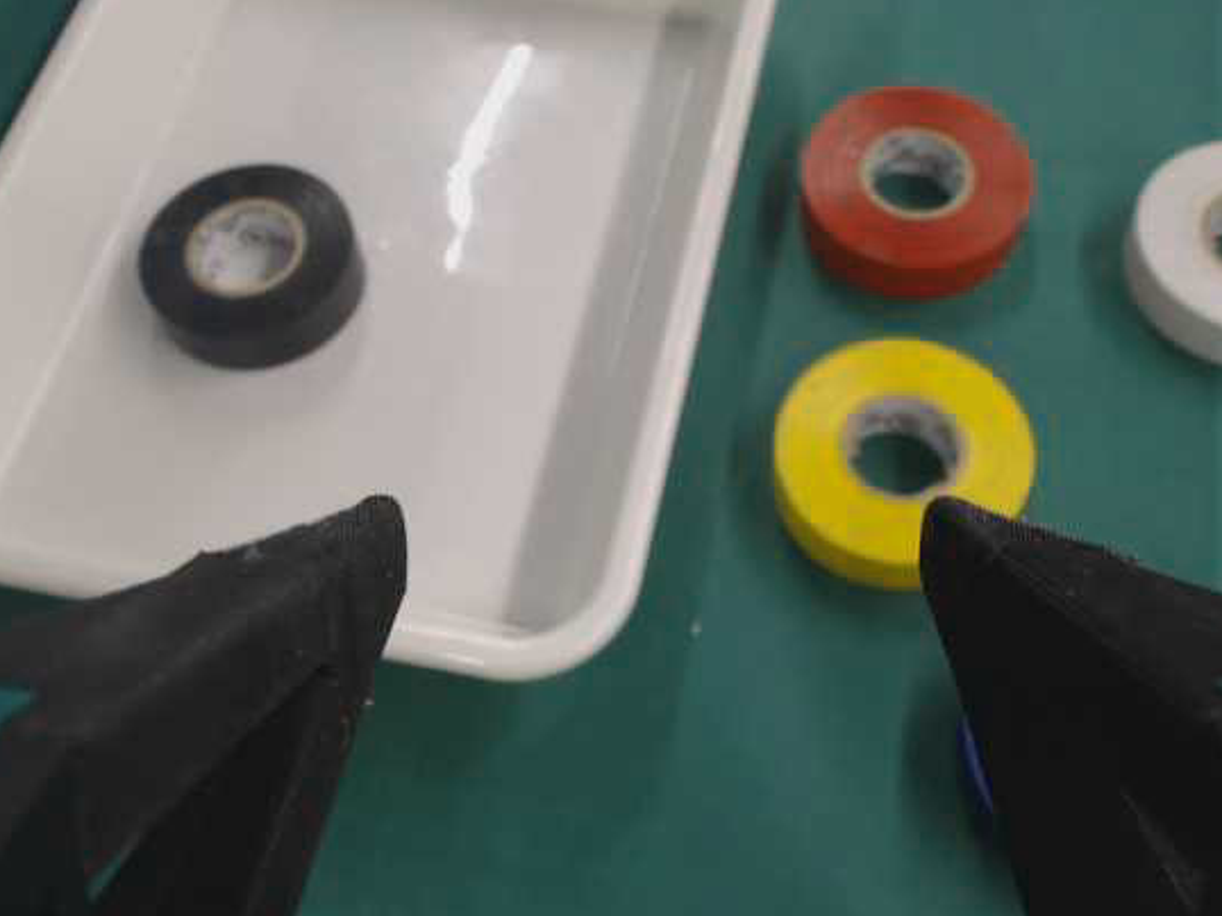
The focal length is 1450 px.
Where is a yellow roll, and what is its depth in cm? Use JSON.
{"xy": [896, 385], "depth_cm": 42.7}
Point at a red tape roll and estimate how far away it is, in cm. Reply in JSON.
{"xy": [889, 246], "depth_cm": 45.1}
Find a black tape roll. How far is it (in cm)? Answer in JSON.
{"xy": [248, 257], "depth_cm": 46.3}
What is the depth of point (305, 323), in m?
0.438
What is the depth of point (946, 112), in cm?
47.5
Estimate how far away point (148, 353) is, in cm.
45.4
